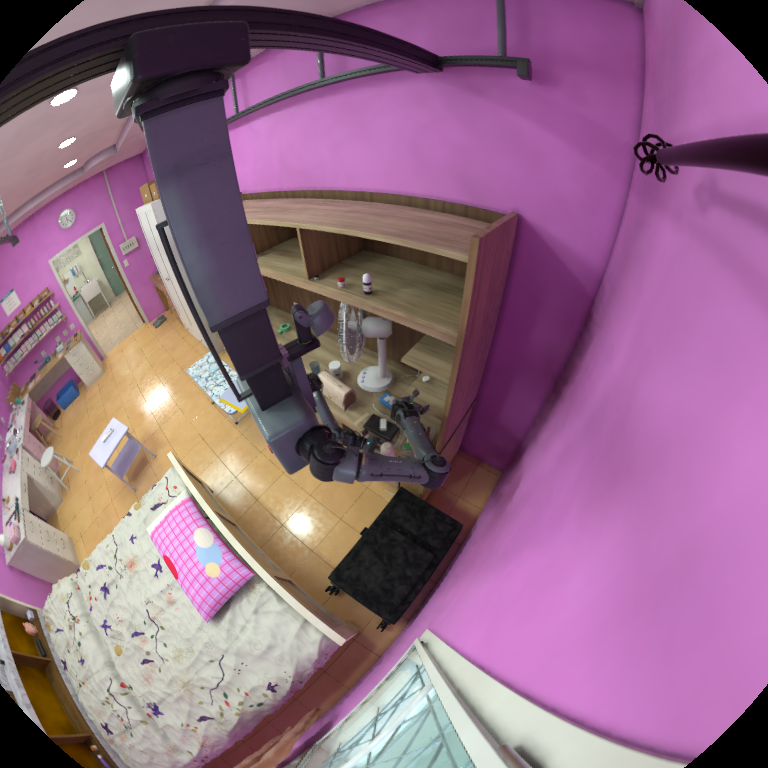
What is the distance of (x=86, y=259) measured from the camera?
4041mm

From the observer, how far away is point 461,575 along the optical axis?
0.964 meters

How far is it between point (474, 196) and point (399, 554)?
183.7 cm

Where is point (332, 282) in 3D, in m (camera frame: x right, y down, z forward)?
(-0.242, -0.478, 1.313)

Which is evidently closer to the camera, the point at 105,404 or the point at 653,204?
the point at 653,204

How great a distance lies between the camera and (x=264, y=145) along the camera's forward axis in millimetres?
1405

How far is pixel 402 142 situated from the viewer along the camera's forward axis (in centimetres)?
101.3

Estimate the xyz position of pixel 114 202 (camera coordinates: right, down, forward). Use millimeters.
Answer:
(-4132, -2783, 2498)

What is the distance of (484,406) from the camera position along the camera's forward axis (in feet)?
5.968

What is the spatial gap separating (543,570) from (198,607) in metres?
1.629

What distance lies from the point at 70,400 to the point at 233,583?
4.616 m

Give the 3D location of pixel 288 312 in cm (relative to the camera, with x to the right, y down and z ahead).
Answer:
(-88.0, -65.9, 255.7)

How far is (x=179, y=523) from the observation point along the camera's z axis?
1.265 metres

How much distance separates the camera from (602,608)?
14.0 cm

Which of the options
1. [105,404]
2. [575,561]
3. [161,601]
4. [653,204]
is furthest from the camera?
[105,404]

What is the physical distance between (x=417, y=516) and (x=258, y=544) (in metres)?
1.197

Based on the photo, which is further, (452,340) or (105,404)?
(105,404)

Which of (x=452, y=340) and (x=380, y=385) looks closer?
(x=452, y=340)

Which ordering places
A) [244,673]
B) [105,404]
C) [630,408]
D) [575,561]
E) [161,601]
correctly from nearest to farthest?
[575,561]
[630,408]
[244,673]
[161,601]
[105,404]

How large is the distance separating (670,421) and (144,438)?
367.9 centimetres

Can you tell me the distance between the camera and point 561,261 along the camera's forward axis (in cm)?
98.0

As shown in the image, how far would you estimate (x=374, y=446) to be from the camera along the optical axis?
139.9cm

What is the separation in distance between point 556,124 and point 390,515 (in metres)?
2.064
